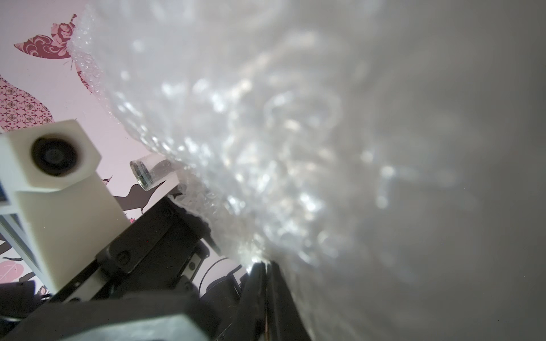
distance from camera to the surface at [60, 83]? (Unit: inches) 19.0 inches
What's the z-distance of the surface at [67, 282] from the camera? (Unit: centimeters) 10.5 centimeters
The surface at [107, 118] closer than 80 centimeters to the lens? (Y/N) Y
